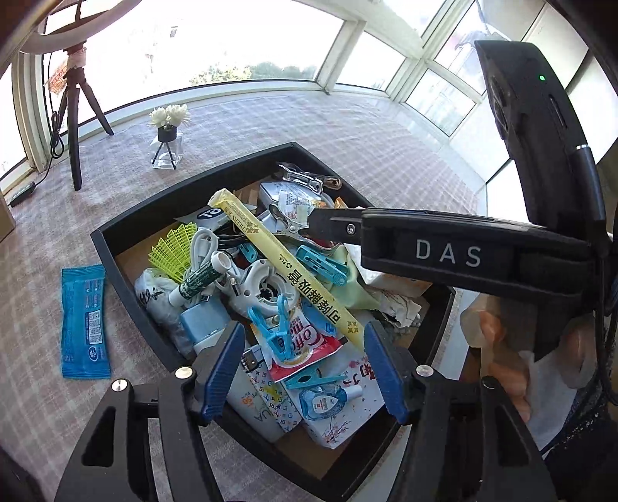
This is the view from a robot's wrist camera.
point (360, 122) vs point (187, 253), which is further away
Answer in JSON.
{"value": "point (360, 122)"}

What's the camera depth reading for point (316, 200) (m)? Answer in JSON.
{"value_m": 0.284}

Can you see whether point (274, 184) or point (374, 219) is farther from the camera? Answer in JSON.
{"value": "point (274, 184)"}

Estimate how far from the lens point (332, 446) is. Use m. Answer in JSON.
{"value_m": 0.162}

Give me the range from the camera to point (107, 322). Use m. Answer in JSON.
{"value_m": 0.175}

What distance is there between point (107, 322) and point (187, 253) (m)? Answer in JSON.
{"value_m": 0.120}

